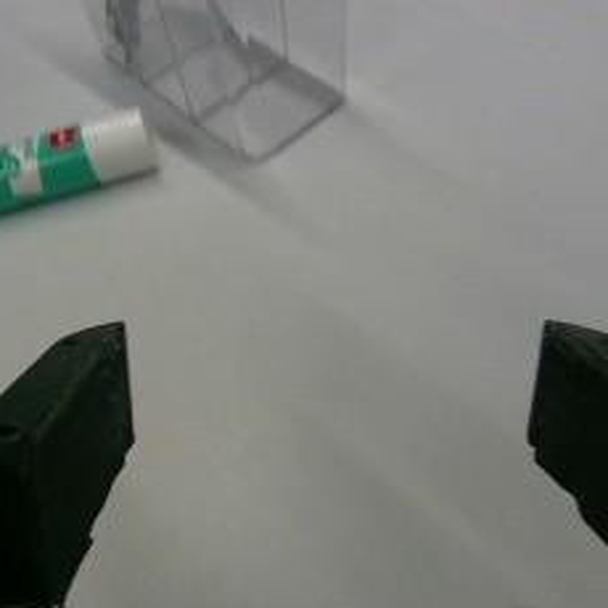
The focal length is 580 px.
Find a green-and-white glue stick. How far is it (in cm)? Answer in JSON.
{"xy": [67, 162], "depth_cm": 23.2}
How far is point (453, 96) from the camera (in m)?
0.255
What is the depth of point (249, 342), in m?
0.204
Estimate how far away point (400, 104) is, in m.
0.256
